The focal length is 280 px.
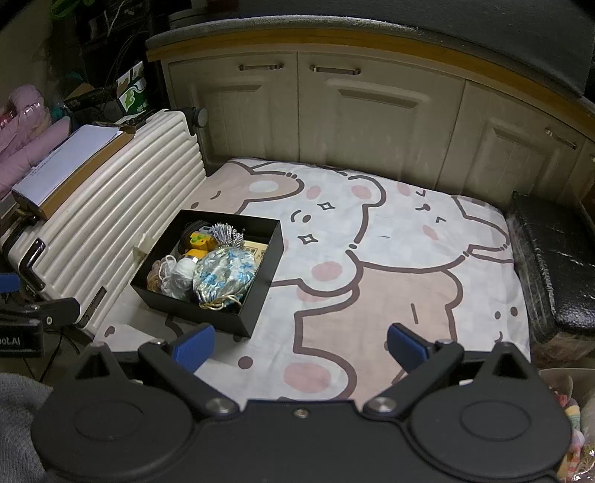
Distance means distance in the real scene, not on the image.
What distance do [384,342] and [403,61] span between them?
504 millimetres

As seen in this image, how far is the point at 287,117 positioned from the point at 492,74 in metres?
0.467

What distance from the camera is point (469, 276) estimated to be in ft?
1.449

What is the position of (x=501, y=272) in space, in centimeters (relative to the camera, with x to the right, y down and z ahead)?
(39.0, 2.7, 44.5)

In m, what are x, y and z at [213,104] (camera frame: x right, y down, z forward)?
(-0.226, -0.393, 0.604)

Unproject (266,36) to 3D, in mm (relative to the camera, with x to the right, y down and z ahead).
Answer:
(-71, -448, 425)

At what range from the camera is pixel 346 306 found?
411mm

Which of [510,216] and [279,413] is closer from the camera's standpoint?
[279,413]

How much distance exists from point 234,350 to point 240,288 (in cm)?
9.4

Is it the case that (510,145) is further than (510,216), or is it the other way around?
(510,216)

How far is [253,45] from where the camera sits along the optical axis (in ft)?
1.488

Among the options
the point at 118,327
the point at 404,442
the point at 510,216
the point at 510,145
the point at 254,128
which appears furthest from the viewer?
the point at 254,128

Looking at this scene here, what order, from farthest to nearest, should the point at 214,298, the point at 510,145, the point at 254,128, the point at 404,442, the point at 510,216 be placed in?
the point at 254,128, the point at 510,216, the point at 510,145, the point at 214,298, the point at 404,442

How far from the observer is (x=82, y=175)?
340mm

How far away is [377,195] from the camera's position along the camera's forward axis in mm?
579

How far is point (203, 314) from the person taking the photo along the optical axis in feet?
1.169

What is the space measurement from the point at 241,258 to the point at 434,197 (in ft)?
1.508

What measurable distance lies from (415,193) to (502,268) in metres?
0.258

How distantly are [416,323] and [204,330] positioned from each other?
1.165ft

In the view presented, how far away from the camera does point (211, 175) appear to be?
26.01 inches

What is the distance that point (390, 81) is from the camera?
458 millimetres

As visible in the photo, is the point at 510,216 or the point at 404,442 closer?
the point at 404,442

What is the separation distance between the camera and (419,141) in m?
0.540
